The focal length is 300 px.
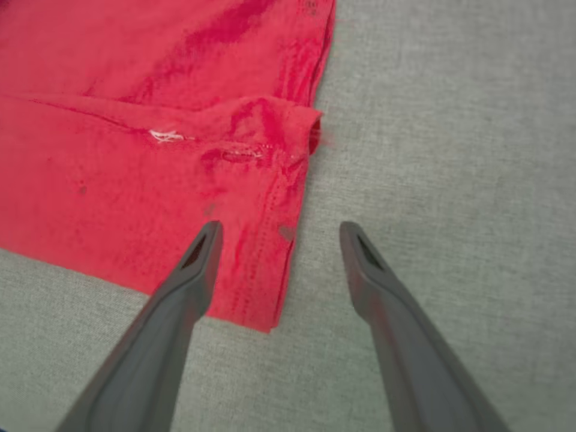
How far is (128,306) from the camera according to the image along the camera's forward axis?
5.85 inches

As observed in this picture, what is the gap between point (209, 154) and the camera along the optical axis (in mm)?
145

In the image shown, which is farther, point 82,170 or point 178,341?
point 82,170

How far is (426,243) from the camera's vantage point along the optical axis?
13.7cm

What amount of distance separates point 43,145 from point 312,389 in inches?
7.79

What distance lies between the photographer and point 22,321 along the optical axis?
0.16 m

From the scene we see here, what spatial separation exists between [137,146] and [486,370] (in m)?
0.20

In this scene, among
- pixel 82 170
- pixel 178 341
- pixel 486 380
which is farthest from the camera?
pixel 82 170

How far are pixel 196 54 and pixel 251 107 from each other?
0.05 m

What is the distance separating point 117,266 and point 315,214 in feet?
0.35

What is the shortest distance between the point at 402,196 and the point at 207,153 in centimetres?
9.7

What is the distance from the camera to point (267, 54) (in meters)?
0.16

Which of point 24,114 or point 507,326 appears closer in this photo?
point 507,326

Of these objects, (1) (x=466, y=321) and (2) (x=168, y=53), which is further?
(2) (x=168, y=53)

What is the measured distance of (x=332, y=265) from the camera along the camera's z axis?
139 mm

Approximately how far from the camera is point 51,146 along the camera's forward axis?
0.527 feet

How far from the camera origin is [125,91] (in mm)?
164

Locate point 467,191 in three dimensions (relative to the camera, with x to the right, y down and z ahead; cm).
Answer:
(8.4, -1.2, 13.9)

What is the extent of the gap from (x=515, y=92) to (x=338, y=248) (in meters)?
0.12

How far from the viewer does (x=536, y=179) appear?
13.8 centimetres

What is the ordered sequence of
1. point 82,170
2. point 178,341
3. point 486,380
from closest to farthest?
point 178,341 → point 486,380 → point 82,170

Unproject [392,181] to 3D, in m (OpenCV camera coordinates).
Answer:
(0.050, -0.017, 0.142)

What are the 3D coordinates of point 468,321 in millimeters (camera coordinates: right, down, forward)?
(80, 47, 132)
